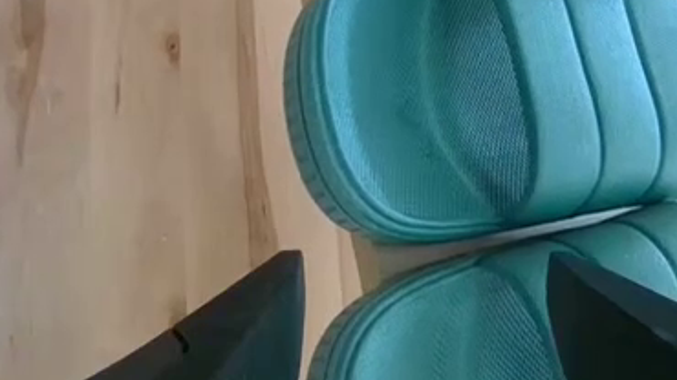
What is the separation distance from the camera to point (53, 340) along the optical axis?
27.5 centimetres

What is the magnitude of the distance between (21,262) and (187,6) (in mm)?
158

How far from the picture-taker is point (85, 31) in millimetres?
308

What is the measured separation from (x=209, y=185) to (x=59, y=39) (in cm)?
10.2

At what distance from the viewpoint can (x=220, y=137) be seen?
13.02 inches

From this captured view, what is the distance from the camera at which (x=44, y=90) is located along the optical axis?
11.57 inches

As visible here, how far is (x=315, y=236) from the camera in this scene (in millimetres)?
346

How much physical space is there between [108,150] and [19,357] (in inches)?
3.96

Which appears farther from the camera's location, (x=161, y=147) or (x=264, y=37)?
(x=264, y=37)

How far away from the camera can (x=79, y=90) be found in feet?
0.989

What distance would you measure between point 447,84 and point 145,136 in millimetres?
194

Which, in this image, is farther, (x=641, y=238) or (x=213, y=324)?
(x=641, y=238)

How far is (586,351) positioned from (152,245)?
250 millimetres

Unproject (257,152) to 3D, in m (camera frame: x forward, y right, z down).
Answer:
(0.339, -0.045, -0.021)

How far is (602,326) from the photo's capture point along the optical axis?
8.4 centimetres

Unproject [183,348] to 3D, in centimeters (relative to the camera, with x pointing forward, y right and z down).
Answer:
(7.1, -1.8, 1.8)

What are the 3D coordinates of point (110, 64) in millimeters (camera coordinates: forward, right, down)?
(311, -115, -64)

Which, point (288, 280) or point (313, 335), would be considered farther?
point (313, 335)

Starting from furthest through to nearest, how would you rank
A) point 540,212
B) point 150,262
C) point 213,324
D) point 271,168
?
point 271,168 > point 150,262 > point 540,212 > point 213,324

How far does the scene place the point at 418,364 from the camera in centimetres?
15.7

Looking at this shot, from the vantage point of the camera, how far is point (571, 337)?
3.71 inches

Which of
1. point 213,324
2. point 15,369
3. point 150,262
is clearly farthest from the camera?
point 150,262

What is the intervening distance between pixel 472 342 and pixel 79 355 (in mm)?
200
